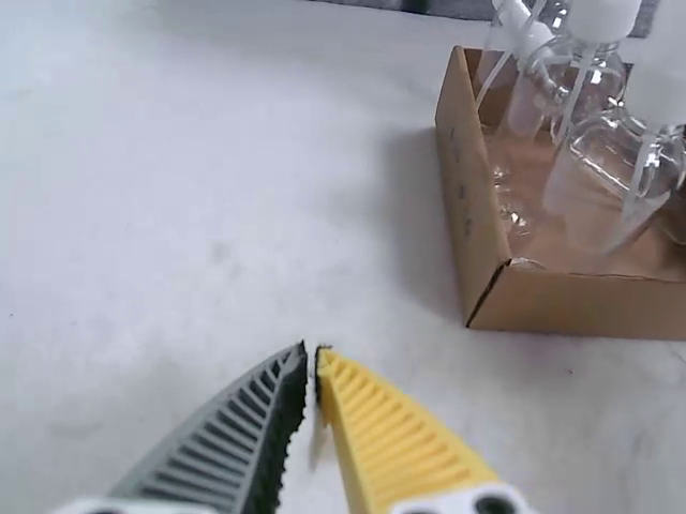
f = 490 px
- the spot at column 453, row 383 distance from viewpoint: 236 millimeters
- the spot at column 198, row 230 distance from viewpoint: 284 millimeters
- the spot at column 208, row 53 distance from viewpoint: 385 millimeters
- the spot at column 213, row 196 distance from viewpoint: 300 millimeters
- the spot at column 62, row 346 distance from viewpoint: 234 millimeters
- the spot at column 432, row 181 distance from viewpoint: 321 millimeters
